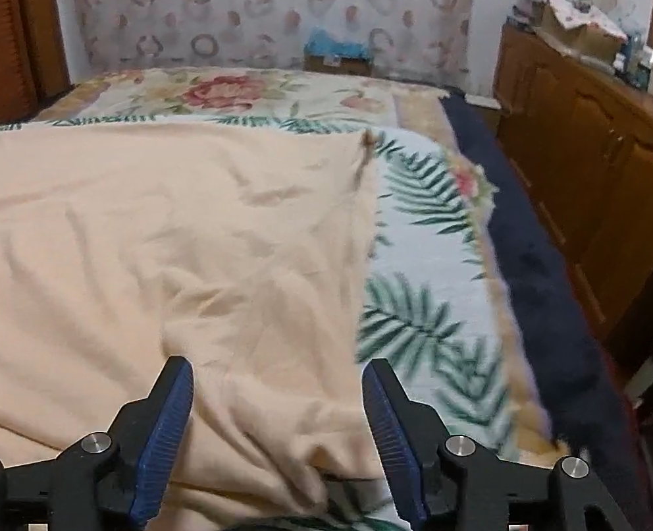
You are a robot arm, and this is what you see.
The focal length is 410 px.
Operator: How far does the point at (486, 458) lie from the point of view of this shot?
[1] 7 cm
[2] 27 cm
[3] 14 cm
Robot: 1
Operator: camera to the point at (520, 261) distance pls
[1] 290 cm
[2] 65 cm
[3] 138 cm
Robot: 2
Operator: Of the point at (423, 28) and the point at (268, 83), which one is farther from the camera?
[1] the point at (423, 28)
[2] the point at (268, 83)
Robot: 1
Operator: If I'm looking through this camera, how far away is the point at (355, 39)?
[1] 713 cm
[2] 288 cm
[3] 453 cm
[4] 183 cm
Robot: 4
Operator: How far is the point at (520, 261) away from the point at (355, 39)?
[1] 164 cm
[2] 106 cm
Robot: 1
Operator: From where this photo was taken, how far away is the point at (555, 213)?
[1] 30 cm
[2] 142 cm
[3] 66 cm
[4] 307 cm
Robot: 2
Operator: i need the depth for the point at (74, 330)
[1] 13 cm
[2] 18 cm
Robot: 2
